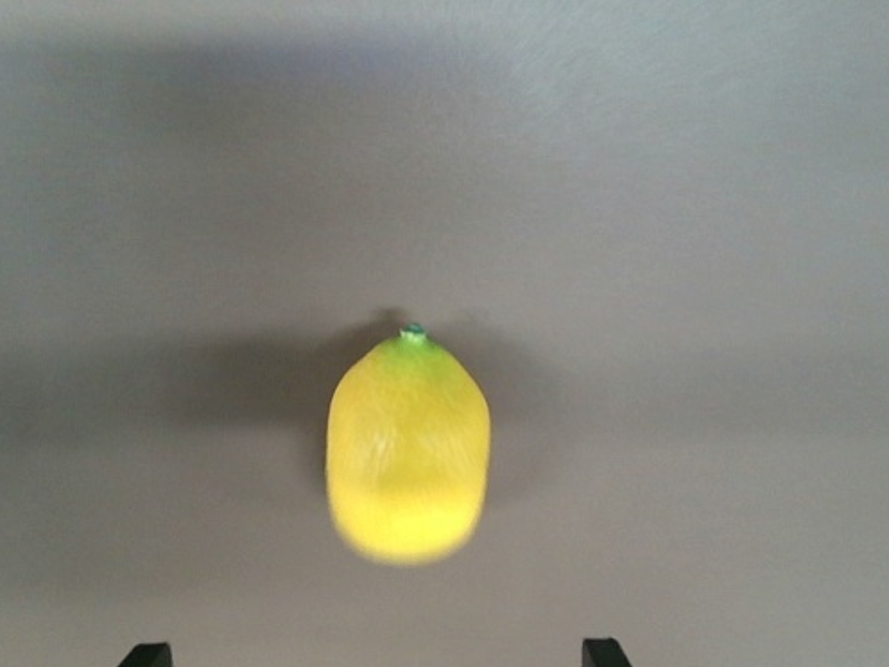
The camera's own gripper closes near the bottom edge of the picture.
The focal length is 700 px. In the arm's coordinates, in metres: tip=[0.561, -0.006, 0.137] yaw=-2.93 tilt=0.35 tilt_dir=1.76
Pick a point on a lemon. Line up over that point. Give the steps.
Lemon: at (405, 445)
Where the gripper would land: (393, 467)
Gap right in the image ≈ 0.005 m
Gap up in the image ≈ 0.007 m
Image right, in the arm's axes = (cos(yaw), sin(yaw)) = (cos(-2.93), sin(-2.93)) = (-0.978, -0.210)
Image up, in the arm's axes = (-sin(yaw), cos(yaw)) = (0.210, -0.978)
Move = gap right × image right + gap up × image up = 0.005 × (-0.978, -0.210) + 0.007 × (0.210, -0.978) = (-0.003, -0.008) m
Goal = tip + move = (0.561, -0.006) + (-0.003, -0.008) = (0.558, -0.014) m
Distance to move = √((-0.003)² + (-0.008)²) = 0.009 m
Already lined up (within 0.02 m)? 0.009 < 0.02, so yes
